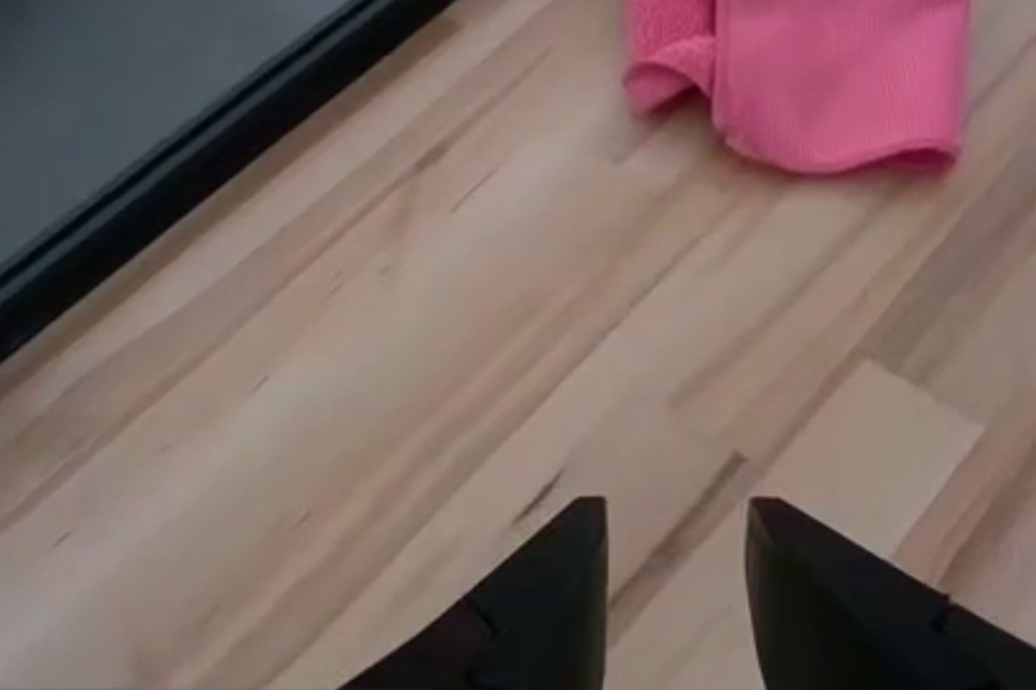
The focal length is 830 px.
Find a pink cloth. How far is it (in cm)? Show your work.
Position in the image: (828, 47)
Edges: (630, 54), (966, 54)
Apparent span = 966 − 630 = 336 px
Physical span ≈ 12.4 cm
Distance from the camera = focal length × physical span ÷ apparent span = 830 × 12.4 ÷ 336 = 30.6 cm
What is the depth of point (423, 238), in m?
0.31
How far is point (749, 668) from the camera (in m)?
0.22
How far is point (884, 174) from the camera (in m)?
0.29
